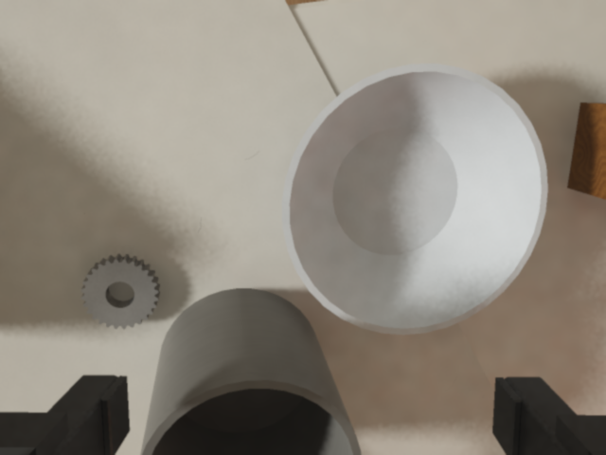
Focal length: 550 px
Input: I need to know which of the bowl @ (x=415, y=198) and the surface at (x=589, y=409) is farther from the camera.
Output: surface at (x=589, y=409)
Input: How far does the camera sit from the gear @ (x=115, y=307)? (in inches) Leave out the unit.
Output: 10
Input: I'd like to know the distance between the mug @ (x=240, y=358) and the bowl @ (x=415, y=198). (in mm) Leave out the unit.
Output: 114
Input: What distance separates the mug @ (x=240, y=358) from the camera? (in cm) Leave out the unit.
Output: 19
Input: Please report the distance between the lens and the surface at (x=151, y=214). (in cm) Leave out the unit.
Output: 24
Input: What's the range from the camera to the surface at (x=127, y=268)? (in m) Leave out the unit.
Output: 0.24
